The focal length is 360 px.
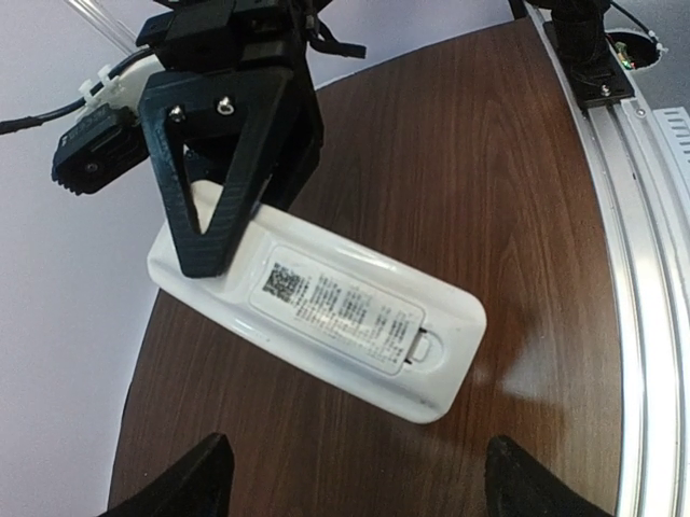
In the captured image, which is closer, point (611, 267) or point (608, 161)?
point (611, 267)

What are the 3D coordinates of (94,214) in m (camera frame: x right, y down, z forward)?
(-0.497, -0.104, 0.569)

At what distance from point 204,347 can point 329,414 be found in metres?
0.239

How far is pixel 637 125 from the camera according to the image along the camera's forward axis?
268mm

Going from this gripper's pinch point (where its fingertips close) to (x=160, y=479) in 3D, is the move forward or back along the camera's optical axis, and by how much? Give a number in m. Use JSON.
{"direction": "back", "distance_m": 0.028}

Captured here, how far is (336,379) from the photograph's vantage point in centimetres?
11.8

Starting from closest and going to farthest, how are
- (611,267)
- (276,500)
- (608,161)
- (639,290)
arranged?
1. (639,290)
2. (611,267)
3. (608,161)
4. (276,500)

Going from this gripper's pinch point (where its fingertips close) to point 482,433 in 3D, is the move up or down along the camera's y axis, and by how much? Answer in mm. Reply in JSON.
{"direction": "down", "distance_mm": 71}

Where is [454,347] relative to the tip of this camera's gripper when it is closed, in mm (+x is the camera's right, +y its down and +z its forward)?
(31, -28, 18)

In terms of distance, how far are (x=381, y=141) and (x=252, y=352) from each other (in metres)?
0.314

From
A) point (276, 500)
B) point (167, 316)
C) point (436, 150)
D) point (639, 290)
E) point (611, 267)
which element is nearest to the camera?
point (639, 290)

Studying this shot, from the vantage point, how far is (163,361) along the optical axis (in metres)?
0.518

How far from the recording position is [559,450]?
0.683 ft

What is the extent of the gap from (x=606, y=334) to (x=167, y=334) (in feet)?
1.951

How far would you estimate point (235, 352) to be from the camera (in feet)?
1.416

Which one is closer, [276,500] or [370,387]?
[370,387]

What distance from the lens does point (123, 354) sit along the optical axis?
582mm

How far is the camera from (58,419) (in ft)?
1.477

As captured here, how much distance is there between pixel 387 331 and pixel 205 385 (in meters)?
0.405

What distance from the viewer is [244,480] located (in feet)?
1.103

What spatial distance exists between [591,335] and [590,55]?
31.3cm

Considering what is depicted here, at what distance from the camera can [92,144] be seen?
0.460 ft

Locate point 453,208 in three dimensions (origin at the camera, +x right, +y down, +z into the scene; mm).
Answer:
(99, -61, 352)

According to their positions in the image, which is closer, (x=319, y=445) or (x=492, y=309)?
(x=492, y=309)

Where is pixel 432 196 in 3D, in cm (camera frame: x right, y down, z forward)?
(8.3, -7.7, 37.3)

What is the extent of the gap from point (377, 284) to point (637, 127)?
1.129 feet

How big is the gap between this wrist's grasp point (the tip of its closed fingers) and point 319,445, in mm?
249
